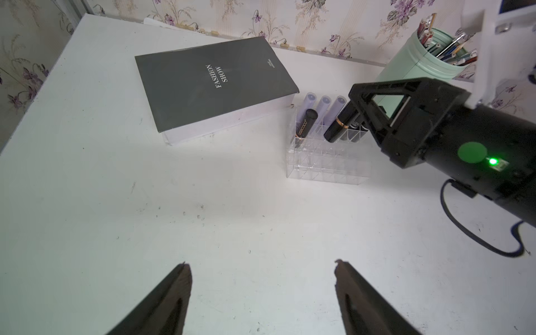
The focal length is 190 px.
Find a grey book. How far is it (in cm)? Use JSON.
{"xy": [213, 86], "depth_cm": 34.5}
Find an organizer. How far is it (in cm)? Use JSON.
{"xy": [321, 161], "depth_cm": 36.9}
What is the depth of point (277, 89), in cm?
37.1
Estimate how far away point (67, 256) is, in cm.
24.2
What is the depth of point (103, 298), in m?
0.23
